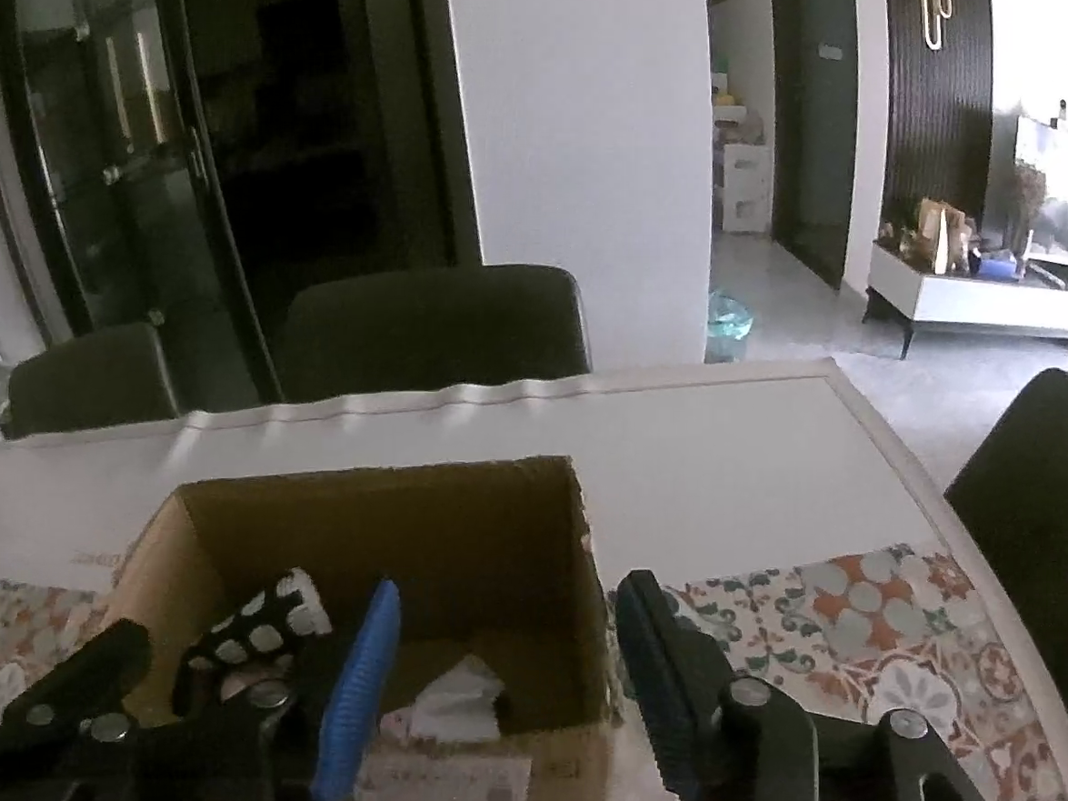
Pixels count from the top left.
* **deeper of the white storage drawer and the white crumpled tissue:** The white storage drawer
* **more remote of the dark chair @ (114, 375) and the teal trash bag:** The teal trash bag
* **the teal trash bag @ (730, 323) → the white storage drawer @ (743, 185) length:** 189.9 cm
